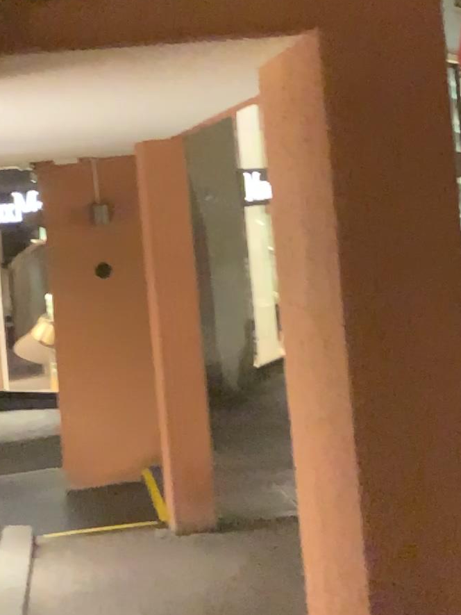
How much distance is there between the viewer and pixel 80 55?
2390mm

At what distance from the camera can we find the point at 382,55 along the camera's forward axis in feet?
7.82

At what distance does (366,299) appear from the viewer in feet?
8.00

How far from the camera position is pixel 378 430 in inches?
97.3

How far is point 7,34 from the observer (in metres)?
2.28

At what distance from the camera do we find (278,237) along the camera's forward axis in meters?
2.83

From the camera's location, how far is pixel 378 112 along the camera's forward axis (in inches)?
94.4

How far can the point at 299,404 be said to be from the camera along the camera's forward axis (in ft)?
9.79

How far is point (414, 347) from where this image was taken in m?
2.45
